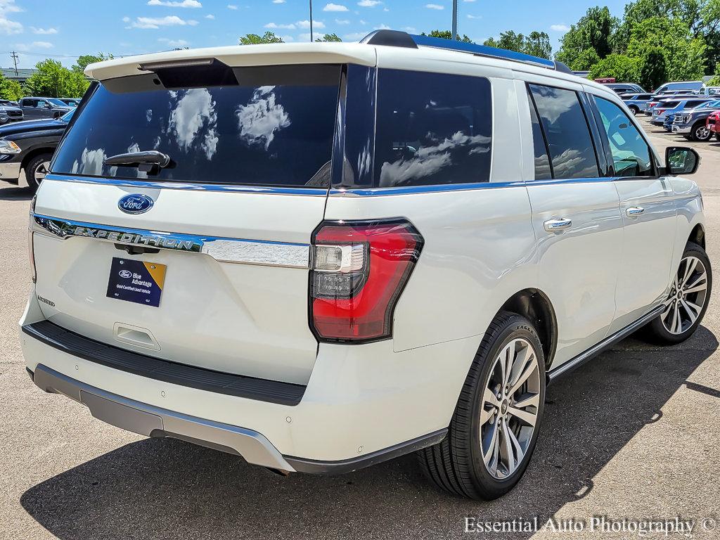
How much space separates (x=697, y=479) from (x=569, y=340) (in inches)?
33.5

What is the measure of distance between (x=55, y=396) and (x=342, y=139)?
2.77 metres

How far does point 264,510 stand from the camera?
2.92m

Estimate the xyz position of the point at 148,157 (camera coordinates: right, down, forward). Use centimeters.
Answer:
(-83, -44, 264)

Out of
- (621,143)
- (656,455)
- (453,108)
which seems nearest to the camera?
(453,108)

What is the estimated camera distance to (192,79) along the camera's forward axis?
8.73ft

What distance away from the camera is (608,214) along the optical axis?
11.7 feet

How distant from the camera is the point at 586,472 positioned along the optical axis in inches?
127

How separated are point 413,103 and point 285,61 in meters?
0.50

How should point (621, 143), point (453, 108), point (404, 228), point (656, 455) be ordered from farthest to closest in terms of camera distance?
point (621, 143) > point (656, 455) > point (453, 108) > point (404, 228)

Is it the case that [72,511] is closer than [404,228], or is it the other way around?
[404,228]

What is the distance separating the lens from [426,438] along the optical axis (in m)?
2.50

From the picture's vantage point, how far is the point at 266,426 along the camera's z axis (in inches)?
89.7

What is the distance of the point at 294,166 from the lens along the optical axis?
236 centimetres

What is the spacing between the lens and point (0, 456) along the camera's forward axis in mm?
3365

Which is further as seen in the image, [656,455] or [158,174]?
[656,455]

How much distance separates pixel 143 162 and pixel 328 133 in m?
0.81

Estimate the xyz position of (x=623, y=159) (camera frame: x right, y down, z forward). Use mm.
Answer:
(1567, -655, 4027)

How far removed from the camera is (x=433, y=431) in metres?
2.53

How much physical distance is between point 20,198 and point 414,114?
1212 cm

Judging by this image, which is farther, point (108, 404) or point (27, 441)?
point (27, 441)

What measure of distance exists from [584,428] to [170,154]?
2.59m

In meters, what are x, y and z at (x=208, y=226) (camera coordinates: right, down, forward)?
(-0.53, -0.15, 2.35)
